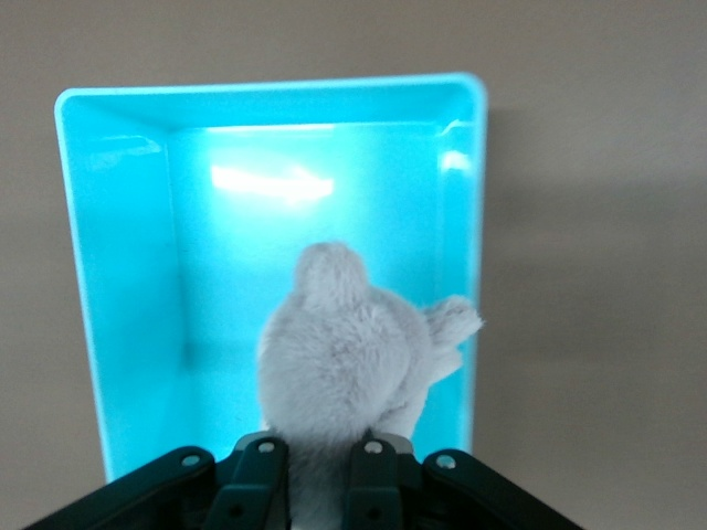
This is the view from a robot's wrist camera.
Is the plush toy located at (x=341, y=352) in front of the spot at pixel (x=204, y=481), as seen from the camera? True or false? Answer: False.
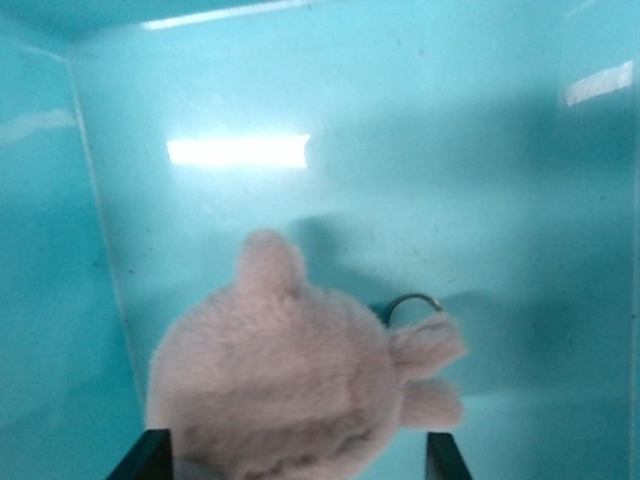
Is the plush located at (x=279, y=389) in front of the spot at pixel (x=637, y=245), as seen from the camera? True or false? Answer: True.
